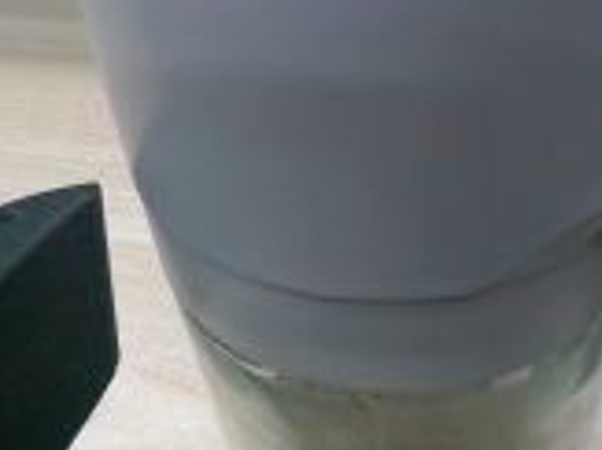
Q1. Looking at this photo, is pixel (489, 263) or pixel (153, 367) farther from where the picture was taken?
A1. pixel (153, 367)

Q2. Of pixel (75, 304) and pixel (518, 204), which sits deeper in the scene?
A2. pixel (75, 304)

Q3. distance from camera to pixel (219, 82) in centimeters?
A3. 5.5

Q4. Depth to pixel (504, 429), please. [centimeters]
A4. 8.4

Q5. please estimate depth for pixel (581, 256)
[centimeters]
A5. 6.7

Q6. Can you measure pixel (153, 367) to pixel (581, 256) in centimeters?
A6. 13.1

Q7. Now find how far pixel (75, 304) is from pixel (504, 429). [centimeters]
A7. 4.6

